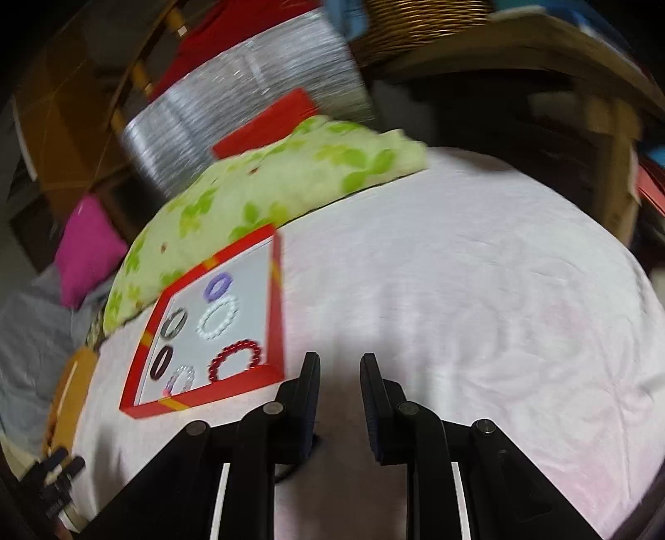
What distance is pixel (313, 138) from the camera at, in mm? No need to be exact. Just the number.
475
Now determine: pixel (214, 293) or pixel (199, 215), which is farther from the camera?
pixel (199, 215)
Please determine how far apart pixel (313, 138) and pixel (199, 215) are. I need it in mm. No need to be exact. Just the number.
287
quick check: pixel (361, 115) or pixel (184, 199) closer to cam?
pixel (184, 199)
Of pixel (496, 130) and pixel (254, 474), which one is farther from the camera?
pixel (496, 130)
